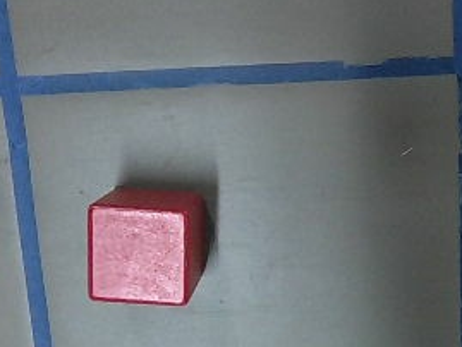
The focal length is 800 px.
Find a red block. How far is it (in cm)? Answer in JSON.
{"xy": [148, 234], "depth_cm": 38.4}
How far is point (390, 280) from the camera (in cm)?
44.1
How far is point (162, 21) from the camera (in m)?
0.410
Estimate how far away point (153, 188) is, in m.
0.431
